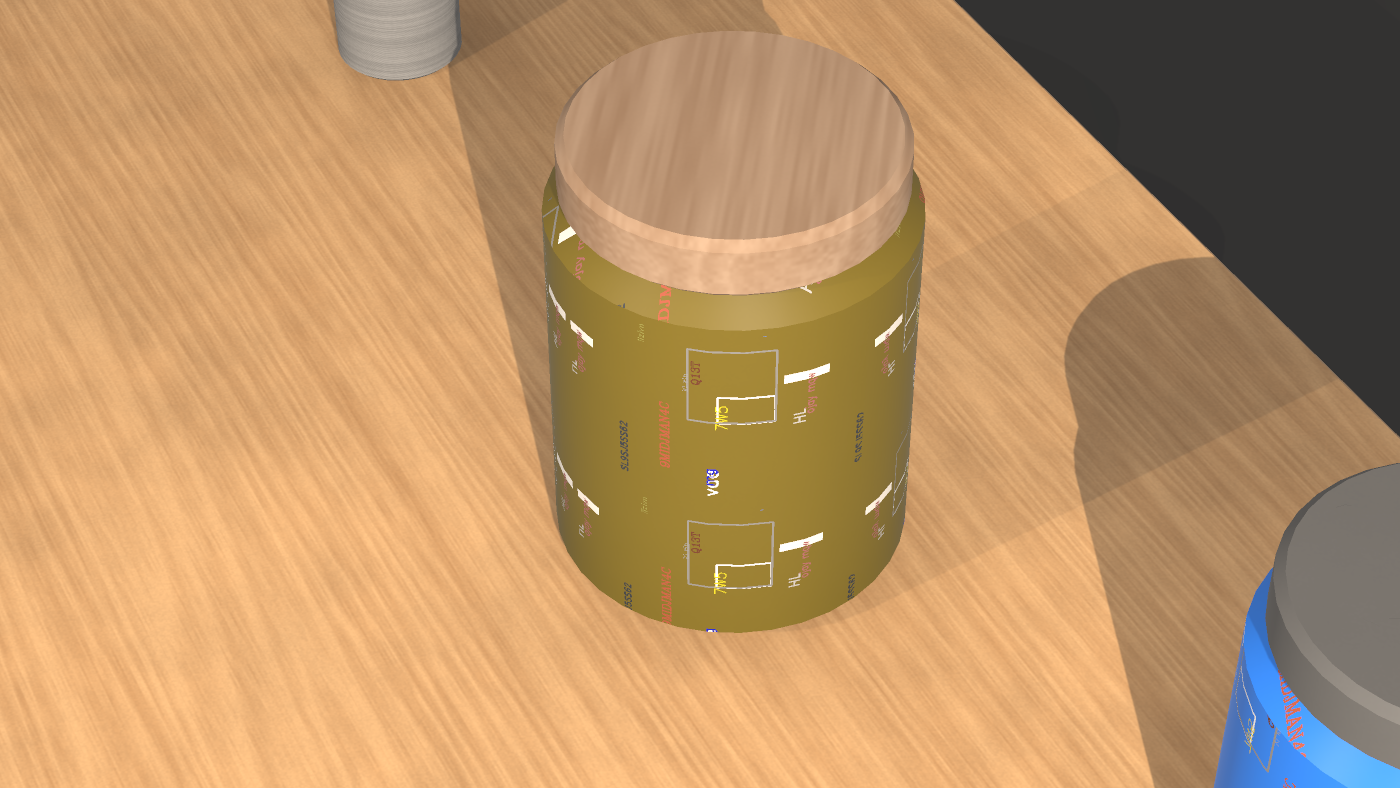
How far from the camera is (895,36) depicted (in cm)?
83.1

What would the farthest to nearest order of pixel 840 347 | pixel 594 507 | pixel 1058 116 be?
pixel 1058 116, pixel 594 507, pixel 840 347

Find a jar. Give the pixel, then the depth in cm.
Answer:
[732,328], 58.6 cm

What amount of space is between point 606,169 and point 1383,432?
8.99 inches

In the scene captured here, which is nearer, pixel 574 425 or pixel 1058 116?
pixel 574 425

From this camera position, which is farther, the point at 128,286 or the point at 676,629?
the point at 128,286

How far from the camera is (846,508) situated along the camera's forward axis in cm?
63.4

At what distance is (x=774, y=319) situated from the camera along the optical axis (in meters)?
0.587

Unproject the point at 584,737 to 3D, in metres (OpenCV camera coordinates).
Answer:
(-0.026, 0.077, 0.634)

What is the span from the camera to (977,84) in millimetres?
813

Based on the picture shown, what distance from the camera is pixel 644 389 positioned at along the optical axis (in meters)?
0.604

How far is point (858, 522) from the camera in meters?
0.641

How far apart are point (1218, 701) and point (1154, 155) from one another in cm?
60.7

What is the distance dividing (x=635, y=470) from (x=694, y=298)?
0.052 m

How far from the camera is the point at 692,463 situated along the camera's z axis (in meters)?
0.614

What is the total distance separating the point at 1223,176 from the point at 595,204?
25.03 inches

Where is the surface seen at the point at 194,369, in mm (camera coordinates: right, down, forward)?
(-129, -6, 724)

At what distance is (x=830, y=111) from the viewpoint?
0.608m
